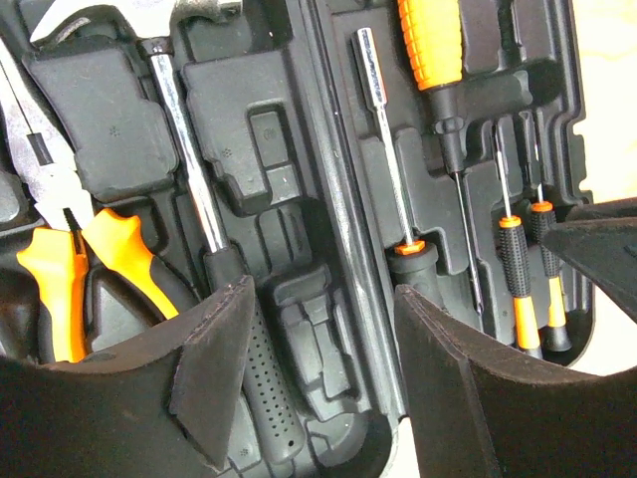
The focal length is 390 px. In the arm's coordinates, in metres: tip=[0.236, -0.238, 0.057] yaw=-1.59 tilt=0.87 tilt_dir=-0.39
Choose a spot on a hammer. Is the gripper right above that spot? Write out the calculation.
Hammer: at (149, 19)
Going straight down, the gripper lands at: (298, 278)
Error right in the image ≈ -0.061 m
Error up in the image ≈ 0.097 m
Image right, in the arm's axes = (cos(yaw), sin(yaw)) = (cos(-1.59), sin(-1.59)) = (-0.019, -1.000)
Image up, in the arm's axes = (-sin(yaw), cos(yaw)) = (1.000, -0.019)
Move = error right × image right + error up × image up = -0.061 × (-0.019, -1.000) + 0.097 × (1.000, -0.019) = (0.098, 0.059) m
New position = tip + move = (0.236, -0.238) + (0.098, 0.059) = (0.334, -0.179) m
Length of the move = √(0.098² + 0.059²) = 0.114 m
Lined up (within 0.02 m)? 0.114 ≥ 0.02, so no
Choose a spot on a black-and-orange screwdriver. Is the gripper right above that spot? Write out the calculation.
Black-and-orange screwdriver: at (512, 229)
Going straight down, the gripper lands at: (298, 278)
Error right in the image ≈ 0.118 m
Error up in the image ≈ 0.023 m
Image right, in the arm's axes = (cos(yaw), sin(yaw)) = (cos(-1.59), sin(-1.59)) = (-0.019, -1.000)
Image up, in the arm's axes = (-sin(yaw), cos(yaw)) = (1.000, -0.019)
Move = error right × image right + error up × image up = 0.118 × (-0.019, -1.000) + 0.023 × (1.000, -0.019) = (0.021, -0.118) m
New position = tip + move = (0.236, -0.238) + (0.021, -0.118) = (0.257, -0.356) m
Length of the move = √(0.021² + (-0.118)²) = 0.120 m
Lined up (within 0.02 m)? 0.120 ≥ 0.02, so no
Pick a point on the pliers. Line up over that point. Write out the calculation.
Pliers: at (56, 259)
Going straight down, the gripper lands at: (298, 278)
Error right in the image ≈ -0.091 m
Error up in the image ≈ 0.012 m
Image right, in the arm's axes = (cos(yaw), sin(yaw)) = (cos(-1.59), sin(-1.59)) = (-0.019, -1.000)
Image up, in the arm's axes = (-sin(yaw), cos(yaw)) = (1.000, -0.019)
Move = error right × image right + error up × image up = -0.091 × (-0.019, -1.000) + 0.012 × (1.000, -0.019) = (0.014, 0.091) m
New position = tip + move = (0.236, -0.238) + (0.014, 0.091) = (0.250, -0.147) m
Length of the move = √(0.014² + 0.091²) = 0.092 m
Lined up already (within 0.02 m)? 0.092 ≥ 0.02, so no
